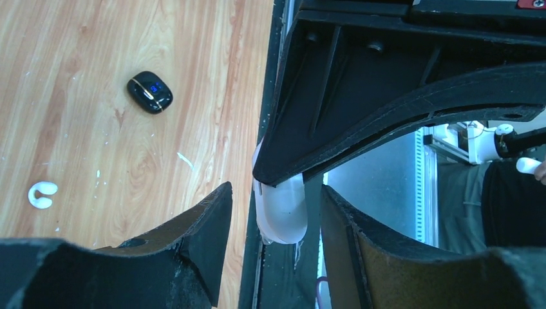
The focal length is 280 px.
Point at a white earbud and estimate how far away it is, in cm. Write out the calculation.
Location: (44, 187)
Edges: (36, 207), (46, 182)
Size in the image = sqrt((46 - 36)**2 + (207 - 182)**2) = 27 px
Real size ~ 2.8 cm
Depth = focal length * real size / size in the image = 280 * 2.8 / 27 = 29.0 cm
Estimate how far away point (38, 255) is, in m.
0.033
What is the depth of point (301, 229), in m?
0.154
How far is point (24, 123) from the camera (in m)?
0.294
